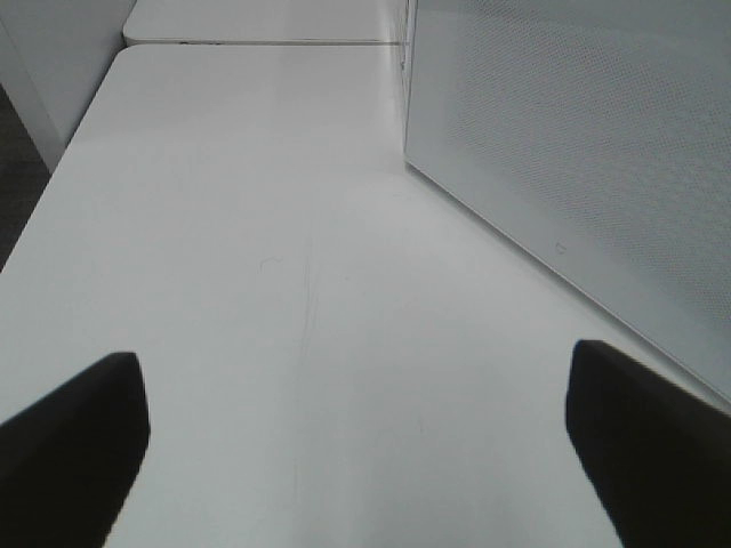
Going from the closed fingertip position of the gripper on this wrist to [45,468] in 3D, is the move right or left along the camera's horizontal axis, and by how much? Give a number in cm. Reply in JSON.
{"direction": "left", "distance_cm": 4.7}

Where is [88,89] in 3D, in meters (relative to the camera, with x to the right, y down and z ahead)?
(-0.300, -0.175, 0.622)

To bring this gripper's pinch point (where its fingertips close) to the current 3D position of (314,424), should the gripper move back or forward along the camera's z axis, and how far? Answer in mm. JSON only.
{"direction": "forward", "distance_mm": 248}

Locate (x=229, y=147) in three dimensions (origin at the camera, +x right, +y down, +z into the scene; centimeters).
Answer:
(-13.4, -10.1, 56.2)

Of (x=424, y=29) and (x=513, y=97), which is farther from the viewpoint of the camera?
(x=424, y=29)

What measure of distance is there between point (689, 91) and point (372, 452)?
0.271m

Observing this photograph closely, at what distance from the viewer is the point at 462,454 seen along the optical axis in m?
0.355

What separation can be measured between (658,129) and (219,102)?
1.469 feet

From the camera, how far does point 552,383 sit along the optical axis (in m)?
0.388

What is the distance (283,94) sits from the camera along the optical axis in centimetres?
62.5

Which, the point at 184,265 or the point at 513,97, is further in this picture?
the point at 184,265

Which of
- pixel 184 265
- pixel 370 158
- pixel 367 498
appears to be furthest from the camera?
pixel 370 158

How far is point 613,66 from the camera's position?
0.318 meters

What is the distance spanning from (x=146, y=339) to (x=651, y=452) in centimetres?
38.1

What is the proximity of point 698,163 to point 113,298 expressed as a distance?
404 mm

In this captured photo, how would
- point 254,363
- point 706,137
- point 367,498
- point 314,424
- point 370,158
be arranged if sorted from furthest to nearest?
point 370,158 → point 254,363 → point 314,424 → point 367,498 → point 706,137

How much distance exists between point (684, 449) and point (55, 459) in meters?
0.095

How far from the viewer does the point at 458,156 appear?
467 millimetres

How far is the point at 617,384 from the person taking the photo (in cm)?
10.1

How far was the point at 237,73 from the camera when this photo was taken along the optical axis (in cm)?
65.2

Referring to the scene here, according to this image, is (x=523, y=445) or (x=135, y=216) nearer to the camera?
(x=523, y=445)

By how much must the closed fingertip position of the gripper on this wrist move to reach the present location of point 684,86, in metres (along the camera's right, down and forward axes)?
(0.164, -0.115, 0.170)

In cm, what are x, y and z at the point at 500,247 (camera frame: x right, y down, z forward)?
(11.5, -0.2, 47.2)

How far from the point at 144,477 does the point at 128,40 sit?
563 mm

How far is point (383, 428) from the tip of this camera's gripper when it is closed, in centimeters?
26.0

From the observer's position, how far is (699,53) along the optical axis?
0.278m

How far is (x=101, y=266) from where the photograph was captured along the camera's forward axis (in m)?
0.460
